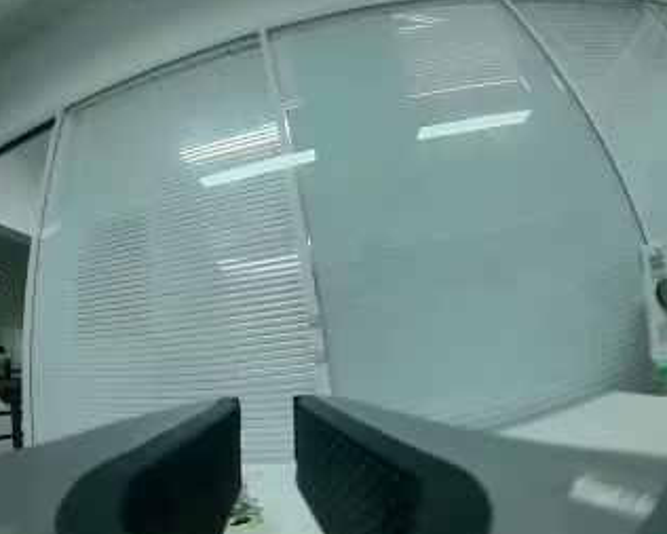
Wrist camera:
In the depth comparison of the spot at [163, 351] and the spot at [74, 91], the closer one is the spot at [163, 351].
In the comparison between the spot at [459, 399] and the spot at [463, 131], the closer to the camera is the spot at [459, 399].
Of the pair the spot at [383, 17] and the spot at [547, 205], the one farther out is the spot at [383, 17].
